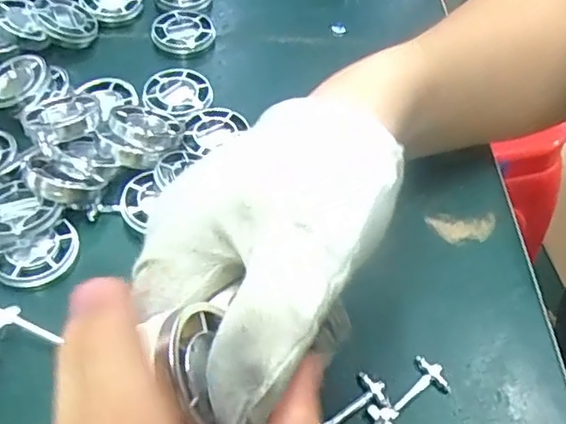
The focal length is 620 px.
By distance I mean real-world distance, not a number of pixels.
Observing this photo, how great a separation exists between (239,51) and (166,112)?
0.268 feet

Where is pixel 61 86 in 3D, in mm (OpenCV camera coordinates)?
(-123, -70, 346)

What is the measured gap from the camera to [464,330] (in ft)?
0.924

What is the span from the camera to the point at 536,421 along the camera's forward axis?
0.848 ft

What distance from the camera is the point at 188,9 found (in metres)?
0.407

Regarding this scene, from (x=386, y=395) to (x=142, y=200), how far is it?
0.489ft

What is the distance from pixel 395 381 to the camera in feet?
0.863

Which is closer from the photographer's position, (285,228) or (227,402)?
(227,402)

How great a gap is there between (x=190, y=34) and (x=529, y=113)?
211 millimetres

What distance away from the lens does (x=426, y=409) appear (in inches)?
10.15

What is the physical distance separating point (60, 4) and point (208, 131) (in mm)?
144

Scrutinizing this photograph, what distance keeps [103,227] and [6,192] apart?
0.048m

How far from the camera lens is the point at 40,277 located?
0.281 meters

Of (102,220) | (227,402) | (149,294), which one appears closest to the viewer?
(227,402)

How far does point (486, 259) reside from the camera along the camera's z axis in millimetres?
304

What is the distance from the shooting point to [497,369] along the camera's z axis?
0.271 meters

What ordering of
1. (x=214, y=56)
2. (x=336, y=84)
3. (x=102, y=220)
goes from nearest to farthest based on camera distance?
(x=336, y=84) → (x=102, y=220) → (x=214, y=56)

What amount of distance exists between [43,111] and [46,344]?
124mm

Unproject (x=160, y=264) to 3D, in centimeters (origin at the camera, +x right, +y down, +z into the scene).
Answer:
(-3.6, 1.5, 18.4)

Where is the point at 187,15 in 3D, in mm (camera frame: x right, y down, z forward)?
(-63, -129, 403)

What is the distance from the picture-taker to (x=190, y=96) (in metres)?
0.356

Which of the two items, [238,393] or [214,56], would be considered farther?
[214,56]

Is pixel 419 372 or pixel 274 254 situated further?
pixel 419 372
